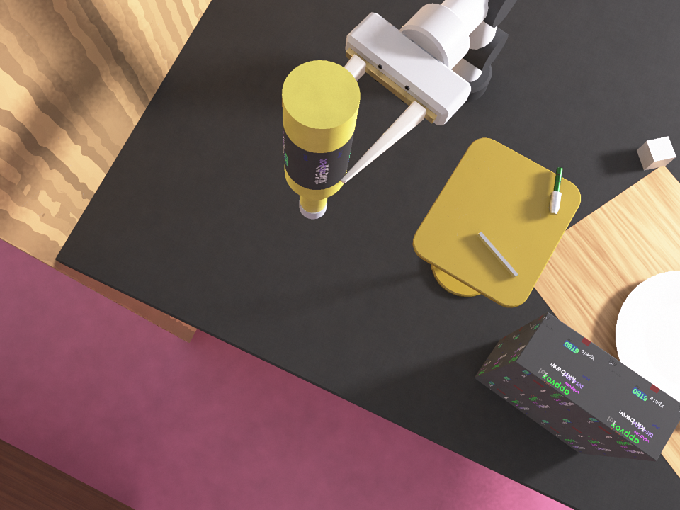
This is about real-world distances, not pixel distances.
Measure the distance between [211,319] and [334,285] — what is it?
17.0cm

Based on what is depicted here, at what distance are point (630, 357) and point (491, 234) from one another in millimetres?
298

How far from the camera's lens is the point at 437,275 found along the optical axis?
855 millimetres

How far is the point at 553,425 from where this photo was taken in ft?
2.50

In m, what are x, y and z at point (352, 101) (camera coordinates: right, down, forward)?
(0.009, -0.117, 0.490)

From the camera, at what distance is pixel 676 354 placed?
829 mm

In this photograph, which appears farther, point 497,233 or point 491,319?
point 491,319

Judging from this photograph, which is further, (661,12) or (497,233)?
(661,12)

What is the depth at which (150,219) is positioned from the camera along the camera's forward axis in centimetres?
88.6

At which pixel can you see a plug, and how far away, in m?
(556, 193), 0.678 m

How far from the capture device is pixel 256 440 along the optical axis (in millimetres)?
1587

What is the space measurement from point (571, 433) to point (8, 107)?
71.0cm

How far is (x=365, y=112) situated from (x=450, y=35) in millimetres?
316

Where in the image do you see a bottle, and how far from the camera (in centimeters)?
(318, 131), 48.5 centimeters

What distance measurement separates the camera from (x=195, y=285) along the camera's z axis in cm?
86.1

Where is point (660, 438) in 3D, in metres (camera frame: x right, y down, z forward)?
(0.305, 0.175, 0.609)

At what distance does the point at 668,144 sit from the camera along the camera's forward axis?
877 millimetres

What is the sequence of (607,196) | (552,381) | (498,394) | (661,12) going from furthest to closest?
(661,12) → (607,196) → (498,394) → (552,381)

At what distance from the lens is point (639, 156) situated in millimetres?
904
